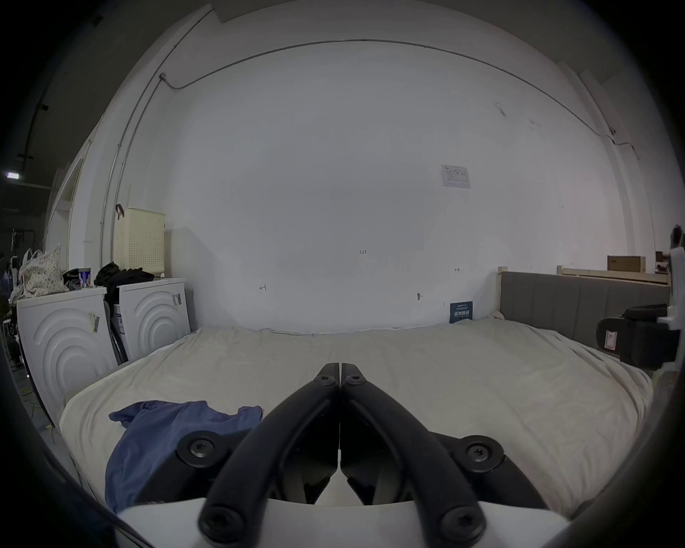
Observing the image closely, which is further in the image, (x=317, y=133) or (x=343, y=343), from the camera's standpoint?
(x=317, y=133)

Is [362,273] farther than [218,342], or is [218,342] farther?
[362,273]

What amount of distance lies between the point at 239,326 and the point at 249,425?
1.017 metres

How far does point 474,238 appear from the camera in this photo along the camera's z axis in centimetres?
116.2

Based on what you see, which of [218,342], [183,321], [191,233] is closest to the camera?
[218,342]

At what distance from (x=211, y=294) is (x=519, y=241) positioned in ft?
7.610

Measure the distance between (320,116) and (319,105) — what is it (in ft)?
0.417

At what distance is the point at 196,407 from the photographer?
0.385 meters

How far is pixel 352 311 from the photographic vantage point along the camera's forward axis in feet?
3.989

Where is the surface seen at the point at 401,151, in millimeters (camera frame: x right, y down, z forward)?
(389, -818, 1152)

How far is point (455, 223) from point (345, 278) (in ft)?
2.621

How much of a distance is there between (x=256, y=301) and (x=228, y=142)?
4.117 ft

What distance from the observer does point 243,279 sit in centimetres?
124.4

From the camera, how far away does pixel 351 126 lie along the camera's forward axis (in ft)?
3.782

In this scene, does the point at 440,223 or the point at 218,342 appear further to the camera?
the point at 440,223

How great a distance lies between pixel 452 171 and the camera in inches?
44.98

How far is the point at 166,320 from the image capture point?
3.065 feet

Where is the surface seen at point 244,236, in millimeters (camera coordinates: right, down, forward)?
(-647, -254, 1231)

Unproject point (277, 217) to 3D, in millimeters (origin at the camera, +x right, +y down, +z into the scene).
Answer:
(-413, -366, 1214)

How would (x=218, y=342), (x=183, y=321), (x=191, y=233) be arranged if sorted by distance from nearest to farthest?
(x=218, y=342) → (x=183, y=321) → (x=191, y=233)

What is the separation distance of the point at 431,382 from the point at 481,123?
1873mm

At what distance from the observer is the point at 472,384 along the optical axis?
0.480 m

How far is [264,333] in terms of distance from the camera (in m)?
1.083
